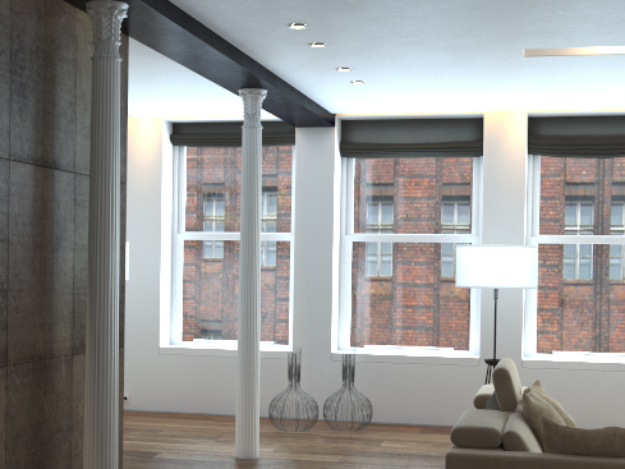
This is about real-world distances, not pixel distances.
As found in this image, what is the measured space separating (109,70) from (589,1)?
266cm

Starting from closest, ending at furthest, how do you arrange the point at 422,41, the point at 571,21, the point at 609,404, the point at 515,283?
the point at 571,21
the point at 422,41
the point at 515,283
the point at 609,404

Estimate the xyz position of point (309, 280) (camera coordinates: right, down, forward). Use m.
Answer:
(-0.03, 0.46, 11.19)

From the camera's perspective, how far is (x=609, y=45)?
7580 mm

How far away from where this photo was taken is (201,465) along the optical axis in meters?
8.45

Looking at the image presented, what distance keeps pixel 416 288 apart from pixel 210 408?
7.86 ft

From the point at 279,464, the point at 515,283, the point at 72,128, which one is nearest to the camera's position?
the point at 72,128

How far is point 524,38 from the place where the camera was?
24.3ft

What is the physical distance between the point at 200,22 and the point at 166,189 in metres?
4.84

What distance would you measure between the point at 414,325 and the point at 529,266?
6.29 feet

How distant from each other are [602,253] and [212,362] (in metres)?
3.96

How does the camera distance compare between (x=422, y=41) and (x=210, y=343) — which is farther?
(x=210, y=343)

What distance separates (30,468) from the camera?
5.68 metres

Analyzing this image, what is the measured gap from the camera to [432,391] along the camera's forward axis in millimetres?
10897

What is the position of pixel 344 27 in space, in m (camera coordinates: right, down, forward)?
(0.20, -1.28, 7.10)

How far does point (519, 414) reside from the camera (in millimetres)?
6497

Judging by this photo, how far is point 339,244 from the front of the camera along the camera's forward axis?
1145cm

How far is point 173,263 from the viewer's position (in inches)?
467

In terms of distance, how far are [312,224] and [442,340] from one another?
5.67ft

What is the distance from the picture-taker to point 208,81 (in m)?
9.17

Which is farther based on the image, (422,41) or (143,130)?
(143,130)

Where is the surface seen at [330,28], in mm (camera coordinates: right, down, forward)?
(109, -1279, 7139)

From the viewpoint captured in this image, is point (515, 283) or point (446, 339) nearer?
point (515, 283)
